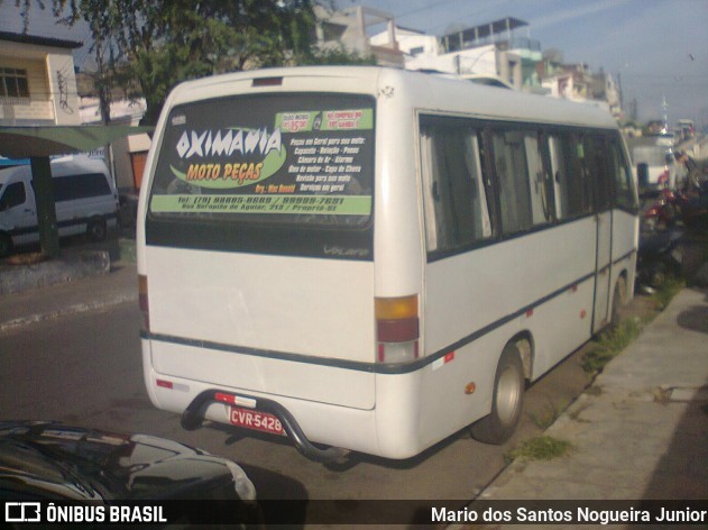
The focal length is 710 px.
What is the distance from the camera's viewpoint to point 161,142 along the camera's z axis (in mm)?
4994

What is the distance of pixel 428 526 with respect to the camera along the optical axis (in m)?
4.20

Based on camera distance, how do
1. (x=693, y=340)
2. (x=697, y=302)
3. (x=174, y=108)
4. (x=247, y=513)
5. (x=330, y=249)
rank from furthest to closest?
(x=697, y=302) > (x=693, y=340) > (x=174, y=108) > (x=330, y=249) > (x=247, y=513)

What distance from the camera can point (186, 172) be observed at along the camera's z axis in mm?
4844

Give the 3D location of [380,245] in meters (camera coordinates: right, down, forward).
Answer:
(0.15, -0.11, 3.97)

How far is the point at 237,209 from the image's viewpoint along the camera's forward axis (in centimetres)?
455

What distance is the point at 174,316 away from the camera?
4877mm

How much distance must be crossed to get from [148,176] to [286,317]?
155cm

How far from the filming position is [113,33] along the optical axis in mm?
13866

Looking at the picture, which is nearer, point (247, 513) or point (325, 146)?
point (247, 513)

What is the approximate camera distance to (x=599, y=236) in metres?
7.38

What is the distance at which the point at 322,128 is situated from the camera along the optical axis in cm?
427

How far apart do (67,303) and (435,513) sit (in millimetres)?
8569

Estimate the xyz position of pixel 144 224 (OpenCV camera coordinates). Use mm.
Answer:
(-1487, -290, 5012)

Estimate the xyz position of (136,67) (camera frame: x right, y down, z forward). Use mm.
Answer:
(-4179, -3781, 13589)

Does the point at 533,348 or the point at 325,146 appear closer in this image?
the point at 325,146

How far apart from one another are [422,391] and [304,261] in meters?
1.04

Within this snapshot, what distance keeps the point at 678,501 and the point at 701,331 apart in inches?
175

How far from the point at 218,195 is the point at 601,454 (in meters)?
3.24

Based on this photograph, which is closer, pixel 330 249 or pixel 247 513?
pixel 247 513

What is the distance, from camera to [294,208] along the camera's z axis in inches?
170

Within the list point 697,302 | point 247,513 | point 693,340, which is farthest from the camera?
point 697,302

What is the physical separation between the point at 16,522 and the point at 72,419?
148 inches
